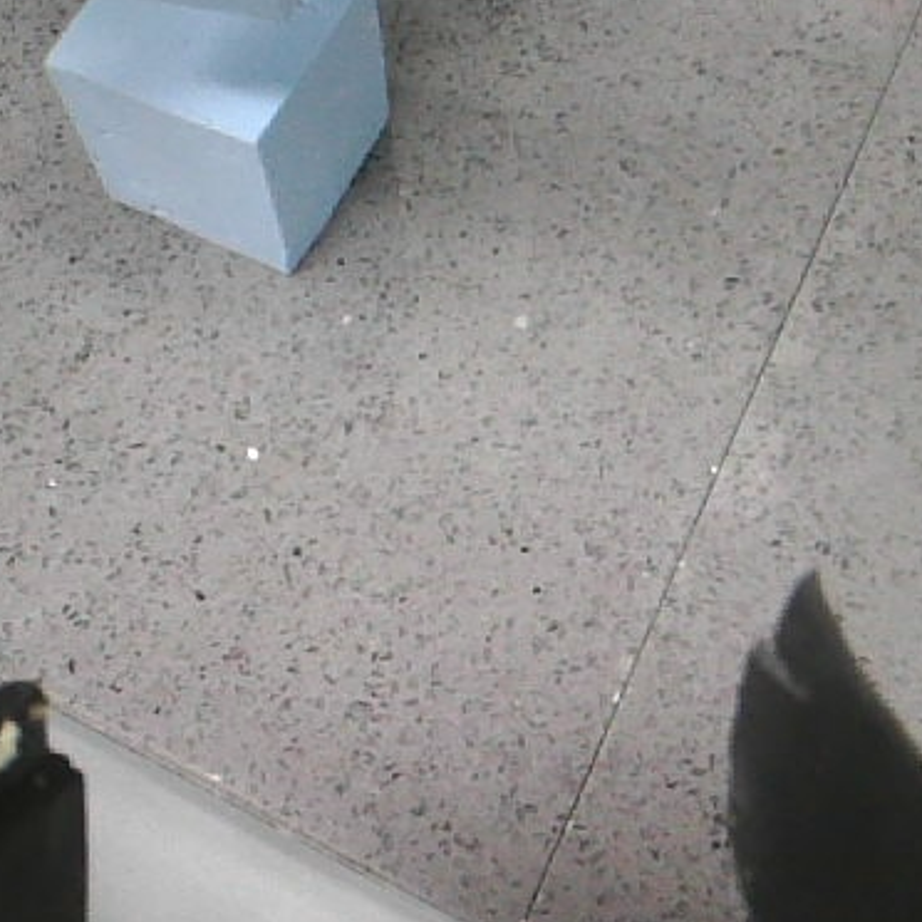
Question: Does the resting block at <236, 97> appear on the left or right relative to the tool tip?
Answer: Left, I think.

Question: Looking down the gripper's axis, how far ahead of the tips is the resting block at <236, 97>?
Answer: About 0.202 m along the axis.

